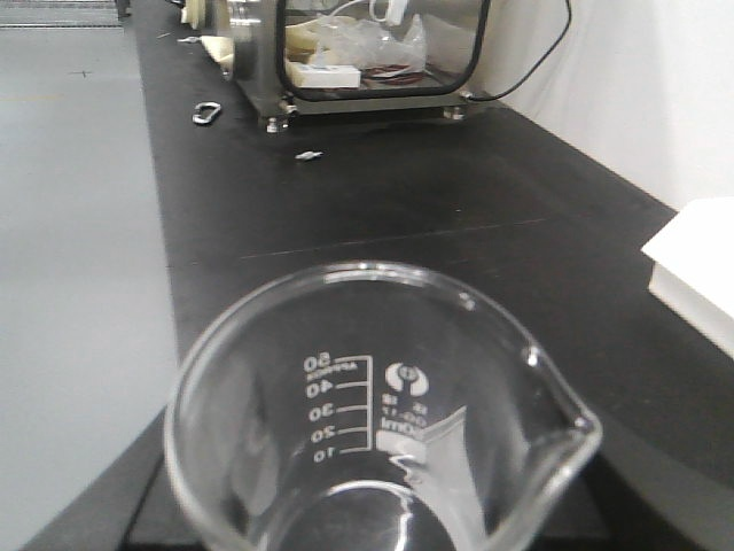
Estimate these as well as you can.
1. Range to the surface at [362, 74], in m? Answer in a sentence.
The estimated depth of the surface at [362, 74] from the camera is 1.146 m.
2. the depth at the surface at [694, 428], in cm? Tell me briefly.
The surface at [694, 428] sits 54.2 cm from the camera.
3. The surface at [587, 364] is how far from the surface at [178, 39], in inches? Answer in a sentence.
In the real scene, the surface at [178, 39] and the surface at [587, 364] are separated by 53.3 in, point to point.
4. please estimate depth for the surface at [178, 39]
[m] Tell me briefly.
The surface at [178, 39] is at a depth of 1.508 m.
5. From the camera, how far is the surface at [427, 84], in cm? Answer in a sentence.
The distance between the lens and the surface at [427, 84] is 114.5 cm.
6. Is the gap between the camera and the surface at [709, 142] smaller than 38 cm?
No
